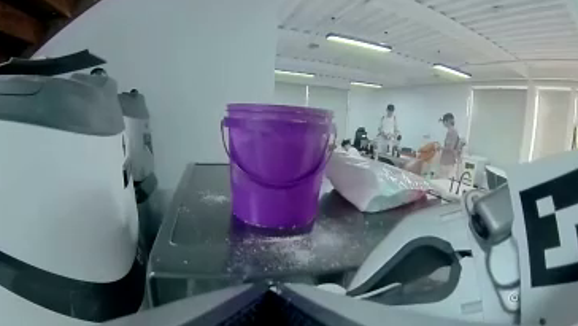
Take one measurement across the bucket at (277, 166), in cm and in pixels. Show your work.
Real span ≈ 12.6 cm
Edge pixels: (230, 165), (322, 172)
Apparent span = sqrt((322 - 230)^2 + (172 - 165)^2) = 92 px
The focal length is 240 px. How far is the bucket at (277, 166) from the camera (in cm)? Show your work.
Distance = focal length * real span / apparent span = 240 * 12.6 / 92 = 32.9 cm
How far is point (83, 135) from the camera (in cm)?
33.7
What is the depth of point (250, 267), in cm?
23.0
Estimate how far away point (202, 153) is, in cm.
162.0
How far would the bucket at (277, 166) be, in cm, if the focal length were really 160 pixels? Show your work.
Distance = focal length * real span / apparent span = 160 * 12.6 / 92 = 21.9 cm
